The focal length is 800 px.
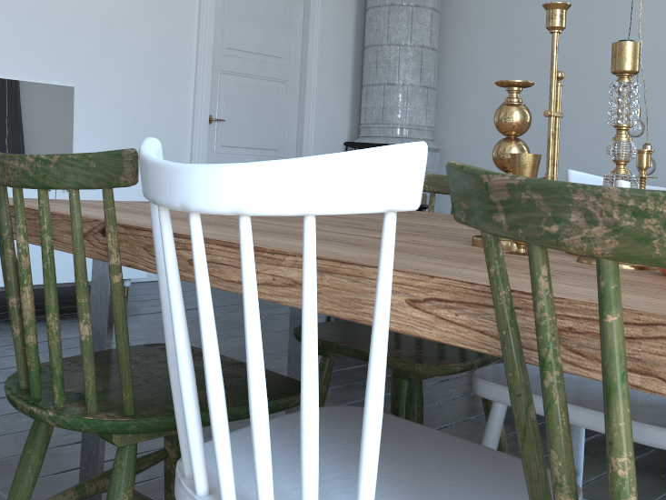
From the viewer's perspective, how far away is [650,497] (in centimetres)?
222

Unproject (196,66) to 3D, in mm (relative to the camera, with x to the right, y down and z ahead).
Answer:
(-950, -1270, 5446)

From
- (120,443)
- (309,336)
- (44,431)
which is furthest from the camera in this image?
(44,431)

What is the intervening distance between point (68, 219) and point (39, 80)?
3.76 m

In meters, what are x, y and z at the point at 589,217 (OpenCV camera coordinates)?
(0.18, -0.02, 0.56)

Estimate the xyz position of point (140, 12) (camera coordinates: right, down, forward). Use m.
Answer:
(-1.27, -1.56, 5.10)

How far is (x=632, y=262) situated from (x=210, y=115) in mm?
5323

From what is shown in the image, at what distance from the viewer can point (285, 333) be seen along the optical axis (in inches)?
158

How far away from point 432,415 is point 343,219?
1352 mm

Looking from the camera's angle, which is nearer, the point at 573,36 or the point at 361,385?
the point at 361,385

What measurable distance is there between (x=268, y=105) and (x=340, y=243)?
5096 mm

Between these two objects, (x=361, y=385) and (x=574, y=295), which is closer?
(x=574, y=295)

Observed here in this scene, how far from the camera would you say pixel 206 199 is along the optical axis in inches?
30.9

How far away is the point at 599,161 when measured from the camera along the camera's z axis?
5.66m

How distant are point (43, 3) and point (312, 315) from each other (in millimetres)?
4495

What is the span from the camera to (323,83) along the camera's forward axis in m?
6.35

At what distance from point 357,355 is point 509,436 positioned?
112cm

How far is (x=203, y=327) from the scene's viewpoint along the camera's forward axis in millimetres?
841

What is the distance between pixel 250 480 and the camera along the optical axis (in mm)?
987

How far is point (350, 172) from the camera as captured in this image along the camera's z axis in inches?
28.3

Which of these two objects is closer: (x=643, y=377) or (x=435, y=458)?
(x=643, y=377)

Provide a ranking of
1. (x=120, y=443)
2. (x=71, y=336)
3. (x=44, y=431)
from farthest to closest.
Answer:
1. (x=71, y=336)
2. (x=44, y=431)
3. (x=120, y=443)

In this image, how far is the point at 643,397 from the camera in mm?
1474
